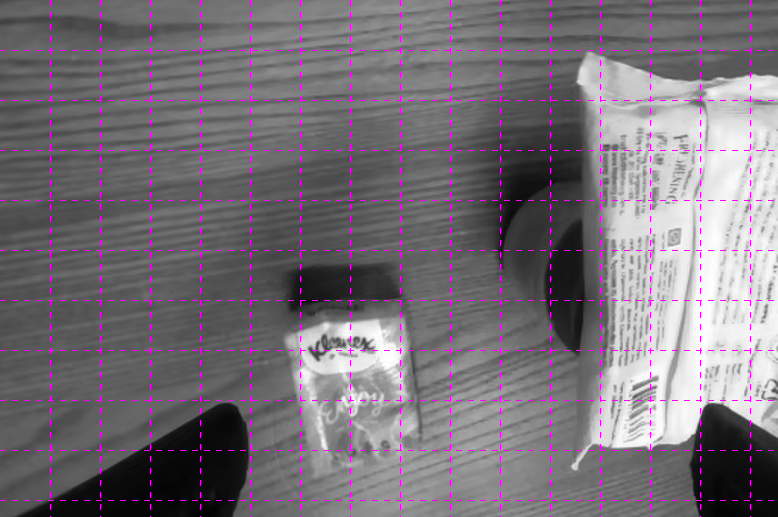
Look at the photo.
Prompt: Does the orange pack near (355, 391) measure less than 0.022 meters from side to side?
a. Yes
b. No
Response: b. No

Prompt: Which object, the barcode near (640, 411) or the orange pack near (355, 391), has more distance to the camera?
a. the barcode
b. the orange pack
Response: b. the orange pack

